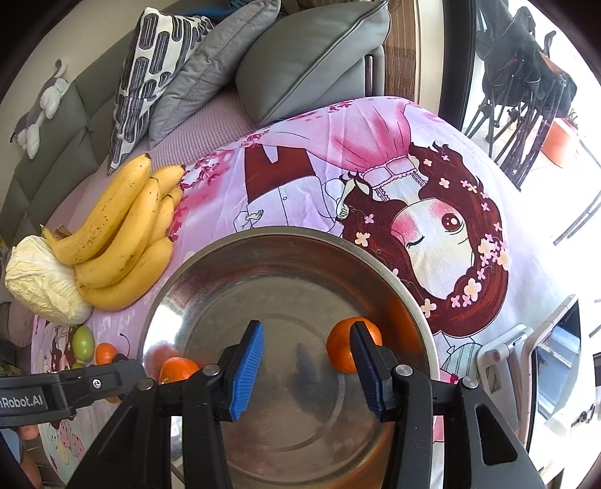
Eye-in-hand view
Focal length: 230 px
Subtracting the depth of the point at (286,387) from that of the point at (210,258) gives 3 cm.
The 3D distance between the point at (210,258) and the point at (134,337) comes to 14 cm.
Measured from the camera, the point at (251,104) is 31 cm away.
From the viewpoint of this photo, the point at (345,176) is 22 cm away.
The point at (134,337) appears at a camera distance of 20 cm.
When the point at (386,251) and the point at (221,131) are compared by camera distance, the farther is the point at (221,131).
